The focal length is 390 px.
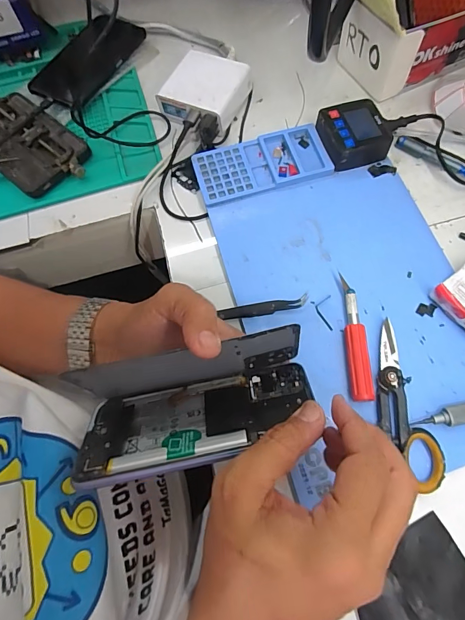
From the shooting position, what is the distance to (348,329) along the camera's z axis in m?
0.349

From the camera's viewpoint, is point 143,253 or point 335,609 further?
point 143,253

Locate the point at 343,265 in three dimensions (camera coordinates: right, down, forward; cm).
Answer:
(11.6, -4.9, 38.5)

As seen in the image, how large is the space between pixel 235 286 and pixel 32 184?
258mm

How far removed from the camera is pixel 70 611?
0.274m

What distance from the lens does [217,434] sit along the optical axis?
268 millimetres

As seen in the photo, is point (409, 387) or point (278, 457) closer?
point (278, 457)

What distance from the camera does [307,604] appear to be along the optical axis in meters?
0.191

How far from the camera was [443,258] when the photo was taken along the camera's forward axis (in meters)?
0.390

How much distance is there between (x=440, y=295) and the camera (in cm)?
34.4

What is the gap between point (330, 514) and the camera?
0.192 m

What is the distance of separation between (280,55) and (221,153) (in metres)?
0.226

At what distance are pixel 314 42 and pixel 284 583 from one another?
17.07 inches

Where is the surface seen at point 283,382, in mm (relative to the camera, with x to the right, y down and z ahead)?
(41, 53, 299)

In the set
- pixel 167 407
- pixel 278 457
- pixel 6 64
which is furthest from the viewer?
pixel 6 64

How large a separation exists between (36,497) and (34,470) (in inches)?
0.68

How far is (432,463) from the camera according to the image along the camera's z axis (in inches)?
12.59

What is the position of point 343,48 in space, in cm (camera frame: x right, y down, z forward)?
(14.7, -34.6, 46.0)

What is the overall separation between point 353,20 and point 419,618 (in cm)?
58.8

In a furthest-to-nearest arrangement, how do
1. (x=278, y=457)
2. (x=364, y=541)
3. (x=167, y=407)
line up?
(x=167, y=407), (x=278, y=457), (x=364, y=541)

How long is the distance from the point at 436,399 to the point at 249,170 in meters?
0.301

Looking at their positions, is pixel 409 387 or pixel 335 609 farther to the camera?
pixel 409 387

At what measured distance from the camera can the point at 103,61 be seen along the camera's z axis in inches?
22.14
